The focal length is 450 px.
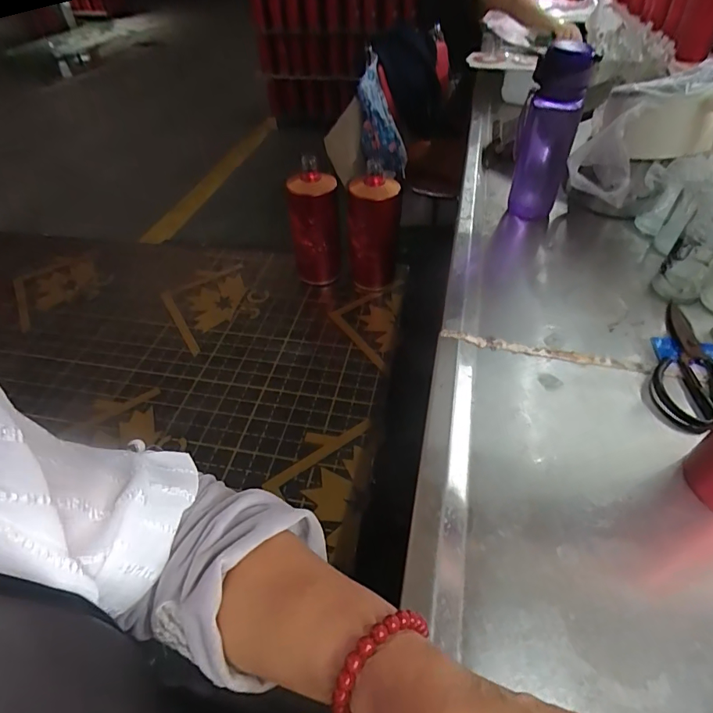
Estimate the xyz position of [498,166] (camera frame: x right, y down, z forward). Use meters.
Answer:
(0.283, -0.378, 0.892)

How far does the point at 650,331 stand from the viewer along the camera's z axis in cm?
57.4

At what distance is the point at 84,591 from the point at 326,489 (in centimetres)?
33.7

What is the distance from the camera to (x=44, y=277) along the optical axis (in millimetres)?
871

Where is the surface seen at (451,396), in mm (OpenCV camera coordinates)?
(97, 41, 458)

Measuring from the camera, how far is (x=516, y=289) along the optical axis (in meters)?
0.609

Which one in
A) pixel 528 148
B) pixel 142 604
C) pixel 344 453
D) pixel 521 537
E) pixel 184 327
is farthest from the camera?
pixel 184 327

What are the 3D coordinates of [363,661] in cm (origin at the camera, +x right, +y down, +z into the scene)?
(0.3, 13.2, 19.3)

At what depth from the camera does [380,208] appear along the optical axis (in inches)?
27.46

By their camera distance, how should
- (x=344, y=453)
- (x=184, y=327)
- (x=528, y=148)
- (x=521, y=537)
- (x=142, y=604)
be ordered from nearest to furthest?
(x=142, y=604), (x=521, y=537), (x=344, y=453), (x=528, y=148), (x=184, y=327)

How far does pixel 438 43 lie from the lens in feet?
4.861

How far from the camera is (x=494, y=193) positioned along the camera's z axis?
80.6 centimetres

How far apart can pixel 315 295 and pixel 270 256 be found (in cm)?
11.9

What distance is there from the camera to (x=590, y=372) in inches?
19.60

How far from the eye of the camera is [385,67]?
4.533ft

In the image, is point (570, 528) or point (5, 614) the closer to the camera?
point (5, 614)

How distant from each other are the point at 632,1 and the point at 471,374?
237.9cm

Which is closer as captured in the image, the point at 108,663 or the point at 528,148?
the point at 108,663

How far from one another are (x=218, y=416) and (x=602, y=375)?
0.480m

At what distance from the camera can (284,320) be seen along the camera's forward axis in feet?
2.419

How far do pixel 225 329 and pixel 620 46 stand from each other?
129.9cm

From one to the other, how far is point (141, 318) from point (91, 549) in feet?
2.002
